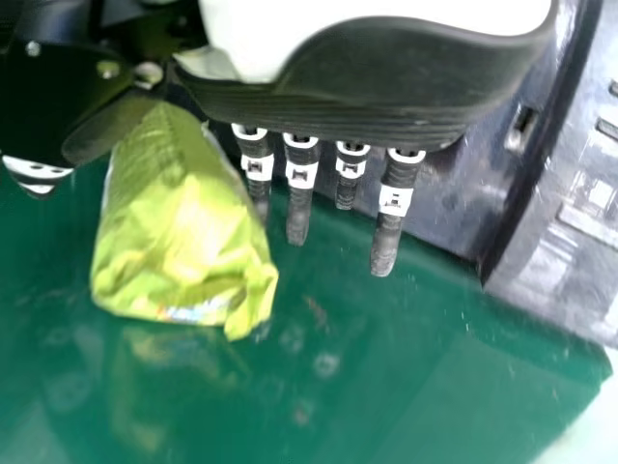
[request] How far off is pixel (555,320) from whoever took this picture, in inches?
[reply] 7.0 in.
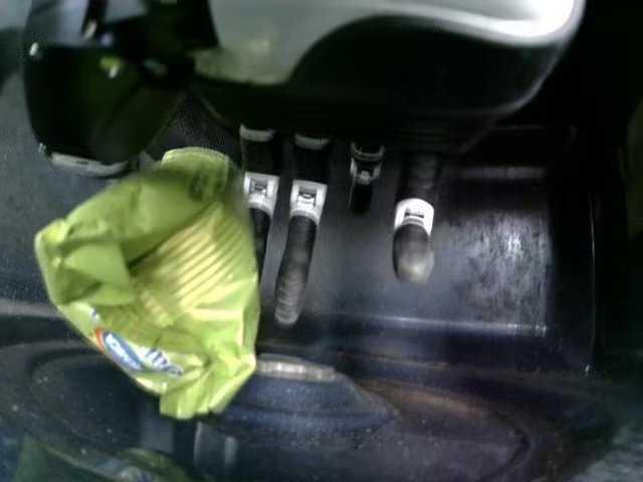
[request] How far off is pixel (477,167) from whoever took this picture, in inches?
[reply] 10.9 in.
